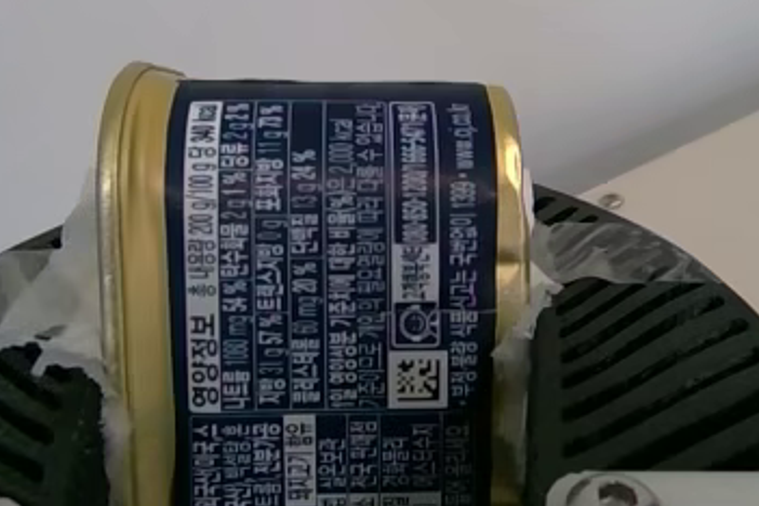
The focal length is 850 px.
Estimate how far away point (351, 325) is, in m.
0.100
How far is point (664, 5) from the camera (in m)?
0.576
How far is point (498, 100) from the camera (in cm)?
10.7
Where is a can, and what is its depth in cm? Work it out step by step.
Position in the image: (316, 245)
Edge pixels: (124, 401), (498, 401)
Size in pixels = 498 - 124 = 374 px
Physical size ≈ 4.4 cm
Depth = focal length · physical size / size in pixels = 850 · 4.4 / 374 = 10.0 cm
